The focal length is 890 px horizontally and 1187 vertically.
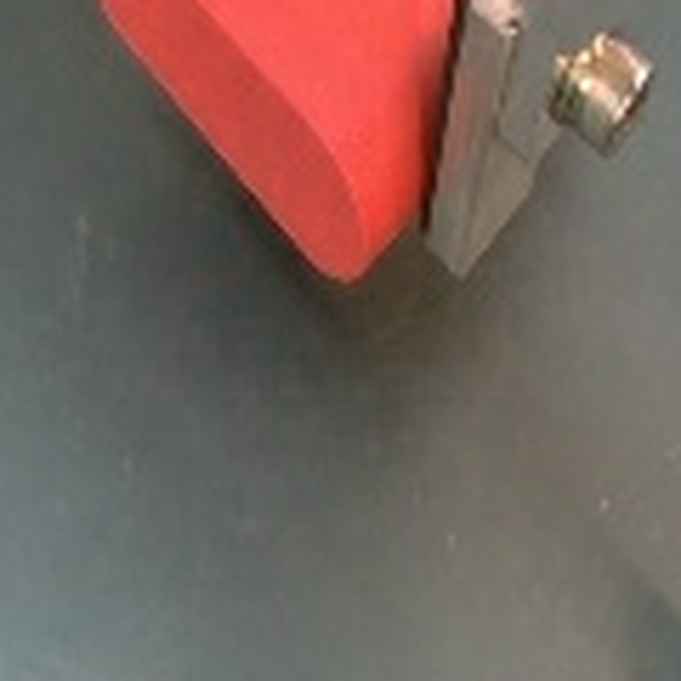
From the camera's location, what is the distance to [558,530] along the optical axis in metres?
0.15

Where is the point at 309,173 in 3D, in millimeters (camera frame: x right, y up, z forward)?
(-5, 18, 126)

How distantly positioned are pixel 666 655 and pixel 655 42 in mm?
107

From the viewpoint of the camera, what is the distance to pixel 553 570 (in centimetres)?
15.1

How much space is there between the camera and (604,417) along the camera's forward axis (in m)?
0.16

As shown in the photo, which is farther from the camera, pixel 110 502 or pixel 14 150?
pixel 14 150

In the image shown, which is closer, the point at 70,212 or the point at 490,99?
the point at 490,99

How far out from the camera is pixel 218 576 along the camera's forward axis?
0.14 metres

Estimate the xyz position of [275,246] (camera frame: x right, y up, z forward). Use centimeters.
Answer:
(-1.3, 1.4, 17.0)

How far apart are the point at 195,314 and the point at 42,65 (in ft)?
0.19

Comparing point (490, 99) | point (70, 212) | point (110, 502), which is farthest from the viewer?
point (70, 212)

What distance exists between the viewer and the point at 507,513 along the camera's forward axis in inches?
6.06

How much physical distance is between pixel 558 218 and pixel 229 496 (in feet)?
0.26

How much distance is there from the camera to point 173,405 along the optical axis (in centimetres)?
15.3

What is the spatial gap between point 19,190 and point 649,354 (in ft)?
0.40

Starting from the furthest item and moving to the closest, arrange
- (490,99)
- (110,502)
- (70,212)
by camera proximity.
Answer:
(70,212), (110,502), (490,99)

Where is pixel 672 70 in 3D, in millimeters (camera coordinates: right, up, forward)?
(75, 46, 202)

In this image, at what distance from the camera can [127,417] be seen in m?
0.15

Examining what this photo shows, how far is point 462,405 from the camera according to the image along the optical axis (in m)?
0.16

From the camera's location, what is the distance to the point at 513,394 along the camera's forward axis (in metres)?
0.16

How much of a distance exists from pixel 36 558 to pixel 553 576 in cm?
8.3

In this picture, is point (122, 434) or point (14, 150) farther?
point (14, 150)

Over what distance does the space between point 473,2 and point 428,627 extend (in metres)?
0.07
